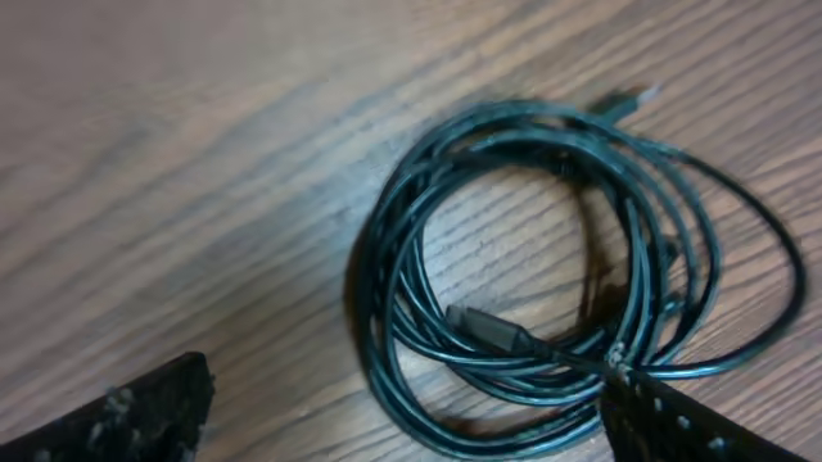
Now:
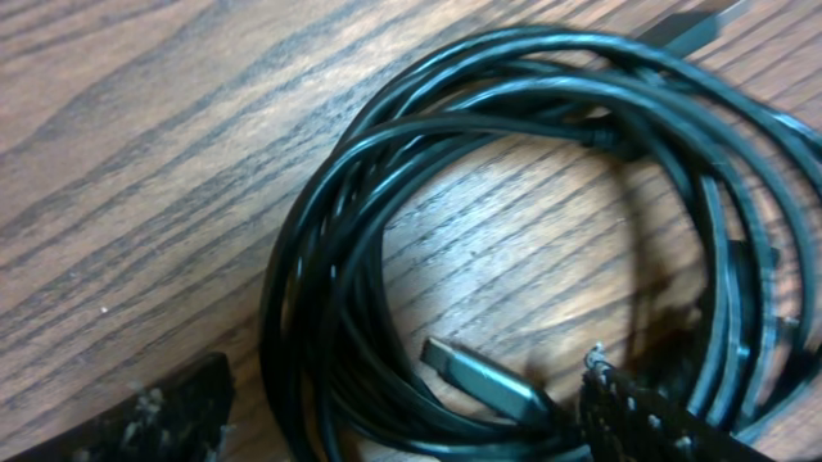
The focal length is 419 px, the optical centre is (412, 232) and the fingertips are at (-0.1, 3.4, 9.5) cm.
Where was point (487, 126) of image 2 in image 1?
[493, 161]
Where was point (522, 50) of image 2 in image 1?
[514, 116]
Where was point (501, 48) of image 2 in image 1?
[501, 114]
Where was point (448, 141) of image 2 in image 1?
[468, 169]
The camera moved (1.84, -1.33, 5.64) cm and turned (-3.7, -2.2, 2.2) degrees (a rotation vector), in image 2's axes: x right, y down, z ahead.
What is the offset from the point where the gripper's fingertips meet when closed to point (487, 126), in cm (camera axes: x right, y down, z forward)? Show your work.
Same point in image 1: (493, 161)
Lens distortion: small
Corrected for the turn = (493, 161) rotated by (3.7, 2.2, -2.2) degrees = (508, 129)
Shift in x = 508 − 487 = 21 px
Pixels from centre = 508 − 412 = 96 px
Depth = (focal length × move right − pixels from centre × move ahead) ÷ shift = (419 × 1.84 − 96 × 5.64) ÷ 21 = (770.96 − 541.44) ÷ 21 = 229.52 ÷ 21 = 10.9 cm
Right of the camera = (x − centre x) × depth ÷ focal length = (487 − 412) × 10.9 ÷ 419 = 2.0 cm
Down from the camera = (y − centre y) × depth ÷ focal length = (126 − 232) × 10.9 ÷ 419 = -2.8 cm
From the fingertips = (right, down, depth) − fingertips = (2.0, -2.8, 10.9) − (-0.1, 3.4, 9.5) = (2.1, -6.2, 1.4) cm
Between the fingers? no
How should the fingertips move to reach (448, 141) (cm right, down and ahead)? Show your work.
Same point in image 1: (468, 169)
Lens distortion: small
Corrected for the turn = (468, 169) rotated by (3.7, 2.2, -2.2) degrees = (482, 138)
Shift in x = 482 − 448 = 34 px
Pixels from centre = 482 − 412 = 70 px
Depth = (focal length × move right − pixels from centre × move ahead) ÷ shift = (419 × 1.84 − 70 × 5.64) ÷ 34 = (770.96 − 394.8) ÷ 34 = 376.16 ÷ 34 = 11.1 cm
Right of the camera = (x − centre x) × depth ÷ focal length = (448 − 412) × 11.1 ÷ 419 = 1.0 cm
Down from the camera = (y − centre y) × depth ÷ focal length = (141 − 232) × 11.1 ÷ 419 = -2.4 cm
From the fingertips = (right, down, depth) − fingertips = (1.0, -2.4, 11.1) − (-0.1, 3.4, 9.5) = (1.1, -5.8, 1.6) cm
Between the fingers? no
